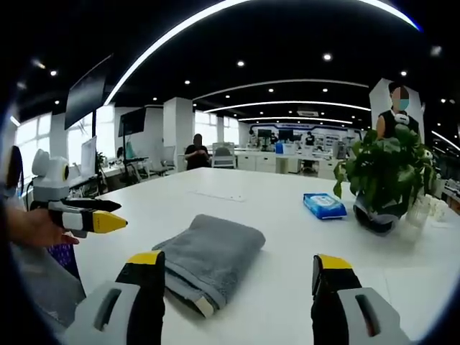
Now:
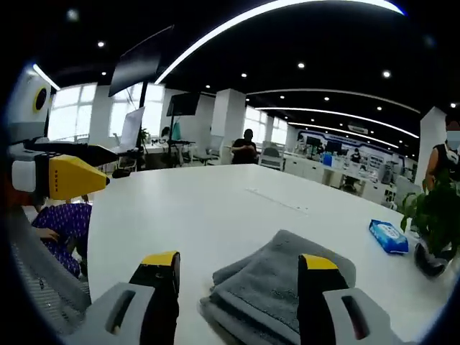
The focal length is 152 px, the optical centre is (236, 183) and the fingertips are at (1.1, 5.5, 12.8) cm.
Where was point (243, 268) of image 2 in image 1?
[169, 242]
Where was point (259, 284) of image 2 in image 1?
[178, 250]
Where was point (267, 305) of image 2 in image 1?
[181, 261]
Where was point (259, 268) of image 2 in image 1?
[180, 240]
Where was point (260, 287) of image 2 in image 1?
[179, 252]
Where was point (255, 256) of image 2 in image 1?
[179, 235]
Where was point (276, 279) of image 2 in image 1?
[191, 246]
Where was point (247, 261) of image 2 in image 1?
[173, 238]
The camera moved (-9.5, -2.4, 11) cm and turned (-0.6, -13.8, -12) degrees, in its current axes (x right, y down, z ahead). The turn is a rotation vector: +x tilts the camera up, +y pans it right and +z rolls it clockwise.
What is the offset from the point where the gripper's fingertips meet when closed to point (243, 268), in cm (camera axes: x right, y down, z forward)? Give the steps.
Same point in image 1: (169, 242)
Lens distortion: too large to triangulate
Estimated depth ≈ 18.2 cm
Right of the camera ≈ 1.0 cm
Down from the camera ≈ 11.5 cm
Offset = (right, down, depth) - fingertips = (1.0, 11.5, 18.2) - (1.1, 5.5, 12.8) = (-0.1, 6.0, 5.4) cm
Between the fingers? no
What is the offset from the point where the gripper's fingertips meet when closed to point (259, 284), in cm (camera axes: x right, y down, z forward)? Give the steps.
Same point in image 1: (178, 250)
Lens distortion: too large to triangulate
Estimated depth ≈ 16.2 cm
Right of the camera ≈ 2.9 cm
Down from the camera ≈ 12.8 cm
Offset = (right, down, depth) - fingertips = (2.9, 12.8, 16.2) - (1.1, 5.5, 12.8) = (1.8, 7.3, 3.4) cm
Between the fingers? no
